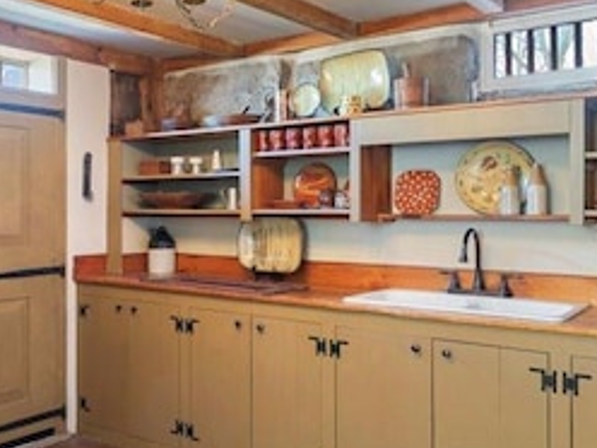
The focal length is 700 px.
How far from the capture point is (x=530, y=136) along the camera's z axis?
11.0 feet

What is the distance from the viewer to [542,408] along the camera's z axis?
9.40ft

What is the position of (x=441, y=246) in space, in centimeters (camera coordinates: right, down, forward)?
(67, 11, 376)

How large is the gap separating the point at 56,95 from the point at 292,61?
1.40 m

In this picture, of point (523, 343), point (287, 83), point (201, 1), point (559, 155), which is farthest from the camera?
point (287, 83)

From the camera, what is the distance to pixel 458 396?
9.86ft

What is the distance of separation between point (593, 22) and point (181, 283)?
2.33 m

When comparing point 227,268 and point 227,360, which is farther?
point 227,268

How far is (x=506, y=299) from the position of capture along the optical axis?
11.4ft

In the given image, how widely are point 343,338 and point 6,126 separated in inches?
82.3

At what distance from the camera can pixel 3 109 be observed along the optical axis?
357cm

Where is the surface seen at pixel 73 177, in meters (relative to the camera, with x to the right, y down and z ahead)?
(-1.37, -0.28, 4.03)

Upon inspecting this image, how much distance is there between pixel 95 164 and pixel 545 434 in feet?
9.07

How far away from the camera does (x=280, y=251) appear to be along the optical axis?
401 centimetres

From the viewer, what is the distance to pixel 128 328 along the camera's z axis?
3874 mm

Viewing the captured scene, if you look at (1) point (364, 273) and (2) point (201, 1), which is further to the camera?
(1) point (364, 273)

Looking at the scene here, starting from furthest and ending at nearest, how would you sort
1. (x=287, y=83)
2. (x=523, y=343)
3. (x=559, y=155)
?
(x=287, y=83), (x=559, y=155), (x=523, y=343)

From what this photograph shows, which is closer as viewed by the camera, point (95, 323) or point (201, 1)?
point (201, 1)

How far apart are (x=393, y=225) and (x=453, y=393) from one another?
3.58ft

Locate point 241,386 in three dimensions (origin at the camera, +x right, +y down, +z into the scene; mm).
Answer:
(-302, 805, 3505)

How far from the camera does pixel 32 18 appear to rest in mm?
3439

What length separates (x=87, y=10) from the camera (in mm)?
3158

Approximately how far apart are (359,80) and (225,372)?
1700mm
